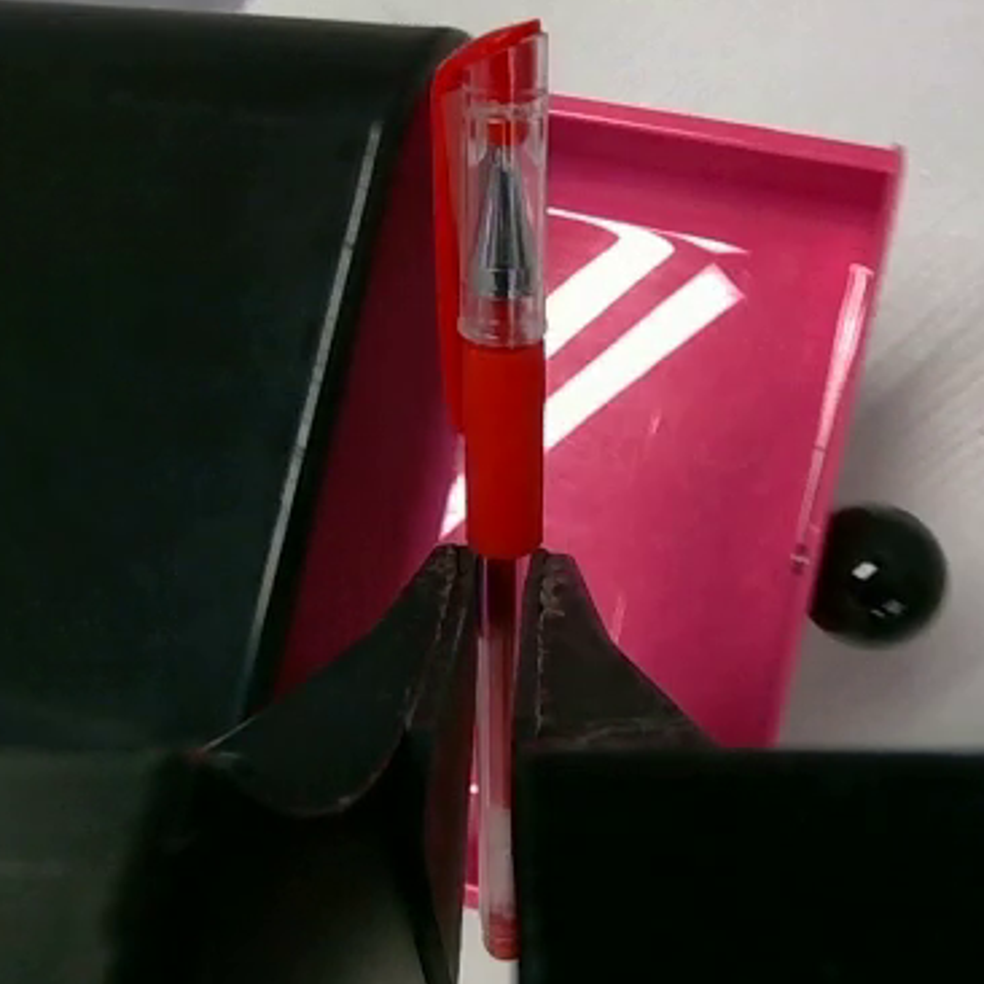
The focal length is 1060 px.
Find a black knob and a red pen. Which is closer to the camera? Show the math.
Black knob: at (883, 565), depth ≈ 21.1 cm
Red pen: at (490, 90), depth ≈ 11.3 cm
Depths: 11.3 < 21.1
Closer to the camera: red pen
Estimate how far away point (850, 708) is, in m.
0.34
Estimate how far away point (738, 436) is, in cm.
24.1
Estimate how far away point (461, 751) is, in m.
0.11
